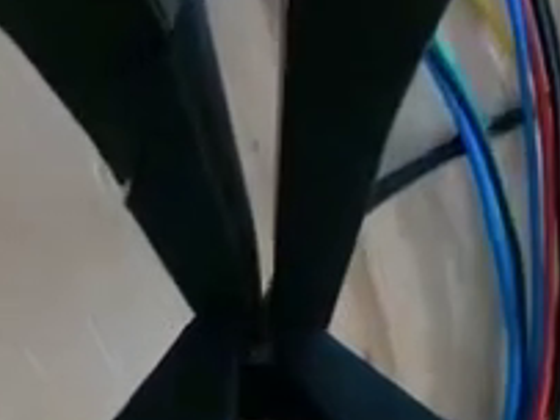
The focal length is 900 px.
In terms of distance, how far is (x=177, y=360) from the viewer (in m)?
0.09

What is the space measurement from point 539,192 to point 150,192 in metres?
0.13

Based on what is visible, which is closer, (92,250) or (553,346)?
(92,250)

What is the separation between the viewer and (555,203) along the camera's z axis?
8.24 inches

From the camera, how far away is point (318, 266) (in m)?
0.11

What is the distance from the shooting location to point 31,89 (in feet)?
0.56

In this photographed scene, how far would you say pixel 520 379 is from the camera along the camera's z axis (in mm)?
209

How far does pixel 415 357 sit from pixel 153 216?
0.365 feet

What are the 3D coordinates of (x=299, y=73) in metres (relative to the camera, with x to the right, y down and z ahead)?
(0.002, -0.014, 0.093)

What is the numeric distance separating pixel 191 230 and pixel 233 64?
0.08 meters

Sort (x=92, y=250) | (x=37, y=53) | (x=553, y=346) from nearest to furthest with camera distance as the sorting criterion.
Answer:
(x=37, y=53) < (x=92, y=250) < (x=553, y=346)

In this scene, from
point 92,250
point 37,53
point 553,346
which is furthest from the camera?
point 553,346

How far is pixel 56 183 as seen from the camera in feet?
0.56

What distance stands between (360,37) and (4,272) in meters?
0.10

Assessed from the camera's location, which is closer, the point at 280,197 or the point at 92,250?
the point at 280,197

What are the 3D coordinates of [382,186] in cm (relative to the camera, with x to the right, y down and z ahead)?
(2.1, -0.5, 19.5)

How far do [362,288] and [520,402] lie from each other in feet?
0.15

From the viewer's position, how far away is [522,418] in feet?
0.69

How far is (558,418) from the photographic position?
0.692ft

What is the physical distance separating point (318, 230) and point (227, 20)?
8.8cm

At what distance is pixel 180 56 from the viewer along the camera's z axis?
97 millimetres

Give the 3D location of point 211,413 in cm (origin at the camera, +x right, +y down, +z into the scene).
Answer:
(-0.6, 1.7, 7.7)
